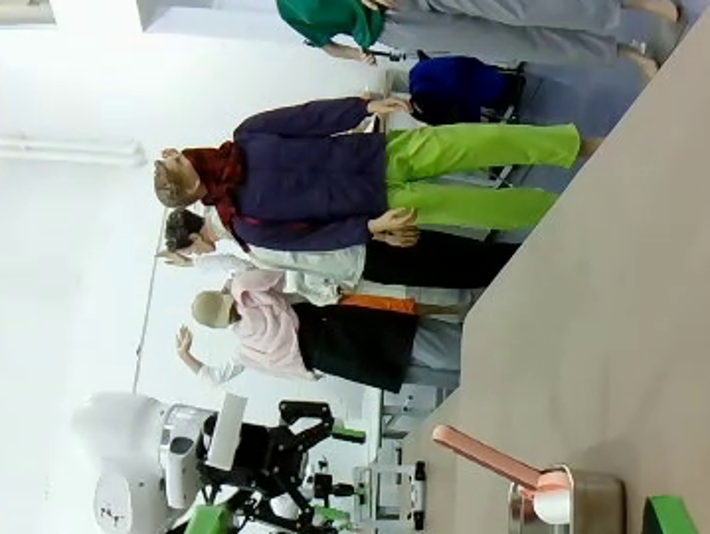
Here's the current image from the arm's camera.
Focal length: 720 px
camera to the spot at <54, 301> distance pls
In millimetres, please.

It's about 4838 mm away.

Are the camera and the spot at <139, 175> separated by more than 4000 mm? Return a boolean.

True

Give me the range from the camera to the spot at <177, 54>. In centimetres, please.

Approximately 437.3 cm.

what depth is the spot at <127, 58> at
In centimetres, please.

About 440.5 cm from the camera.

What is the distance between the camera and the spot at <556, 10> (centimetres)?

Around 235.3 cm.

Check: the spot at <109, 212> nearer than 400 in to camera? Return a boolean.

True

